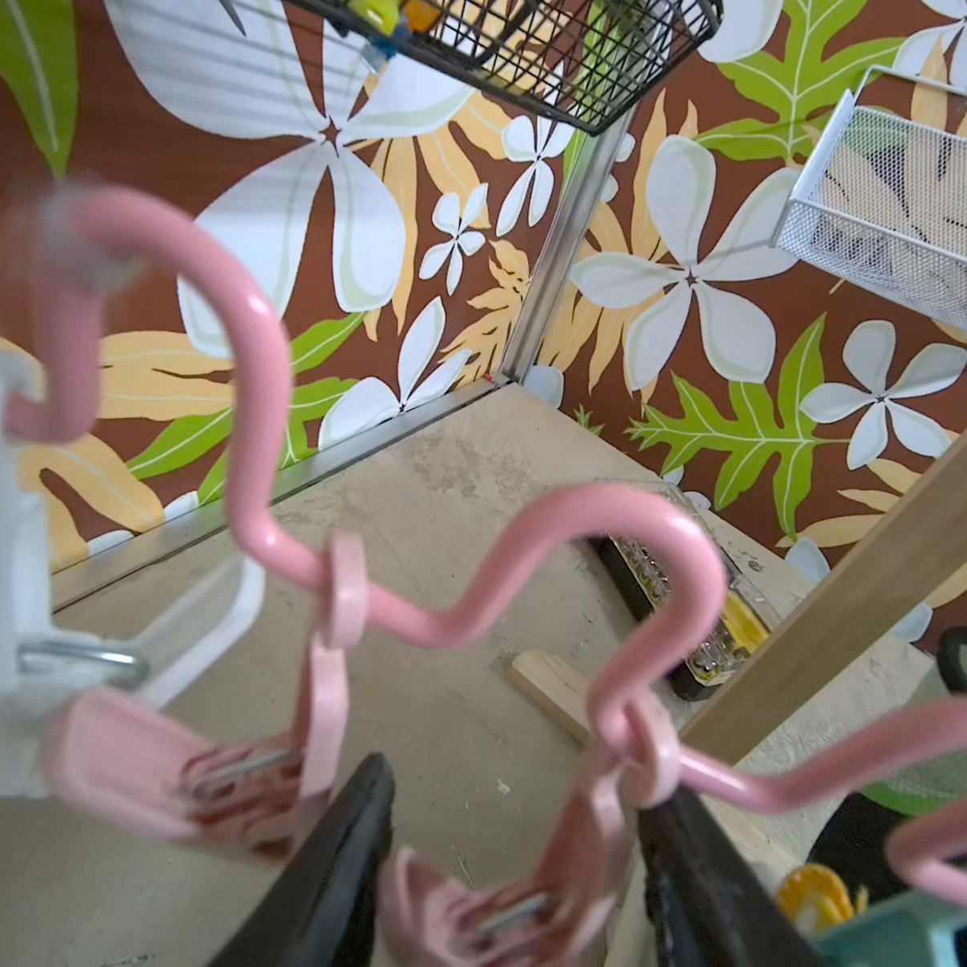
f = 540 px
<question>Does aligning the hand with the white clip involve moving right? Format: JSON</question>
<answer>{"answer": false}</answer>
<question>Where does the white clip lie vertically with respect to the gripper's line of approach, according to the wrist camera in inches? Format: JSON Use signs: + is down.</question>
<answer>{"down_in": -1.1}</answer>
